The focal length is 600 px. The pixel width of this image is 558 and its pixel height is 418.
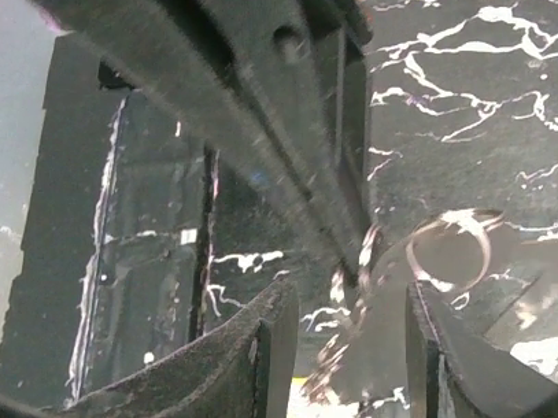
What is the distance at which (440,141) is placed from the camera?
1.141 feet

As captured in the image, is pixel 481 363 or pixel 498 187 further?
pixel 498 187

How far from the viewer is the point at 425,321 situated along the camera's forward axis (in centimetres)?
10.8

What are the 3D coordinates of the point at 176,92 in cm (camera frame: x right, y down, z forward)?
(-2.5, -2.9, 15.6)

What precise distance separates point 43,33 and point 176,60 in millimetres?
378

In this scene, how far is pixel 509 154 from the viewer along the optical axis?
33.1 cm

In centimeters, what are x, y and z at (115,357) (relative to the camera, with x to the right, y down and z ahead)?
(-9.2, 8.6, 36.0)

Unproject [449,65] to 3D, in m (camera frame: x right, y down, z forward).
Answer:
(0.108, -0.092, 0.367)

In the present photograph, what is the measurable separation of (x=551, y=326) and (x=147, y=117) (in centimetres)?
29.2

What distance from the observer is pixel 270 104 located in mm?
157

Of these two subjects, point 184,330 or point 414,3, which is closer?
point 184,330

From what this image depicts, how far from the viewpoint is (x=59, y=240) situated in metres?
0.400

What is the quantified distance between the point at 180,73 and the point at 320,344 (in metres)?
0.205

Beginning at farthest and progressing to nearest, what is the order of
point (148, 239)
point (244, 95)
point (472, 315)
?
point (148, 239)
point (472, 315)
point (244, 95)

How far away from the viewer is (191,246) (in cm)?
37.4

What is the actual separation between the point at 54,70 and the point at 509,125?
32.6 centimetres

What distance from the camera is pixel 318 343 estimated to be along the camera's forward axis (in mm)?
322

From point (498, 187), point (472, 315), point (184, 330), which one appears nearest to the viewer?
point (472, 315)

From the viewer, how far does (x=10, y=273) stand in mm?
402

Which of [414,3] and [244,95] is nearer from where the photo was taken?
[244,95]

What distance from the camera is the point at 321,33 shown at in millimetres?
184

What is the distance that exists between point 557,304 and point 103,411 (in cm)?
27.6

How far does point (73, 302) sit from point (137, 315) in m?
0.042
